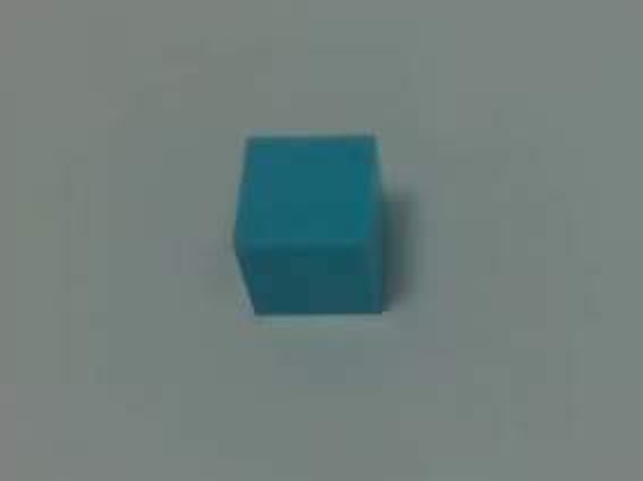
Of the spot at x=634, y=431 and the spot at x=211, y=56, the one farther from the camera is the spot at x=211, y=56.
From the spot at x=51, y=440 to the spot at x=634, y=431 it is 17.3 cm.
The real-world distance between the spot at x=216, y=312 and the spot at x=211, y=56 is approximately 11.5 cm.
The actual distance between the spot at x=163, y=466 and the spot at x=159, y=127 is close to 13.5 cm.
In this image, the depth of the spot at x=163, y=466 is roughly 41.5 cm.
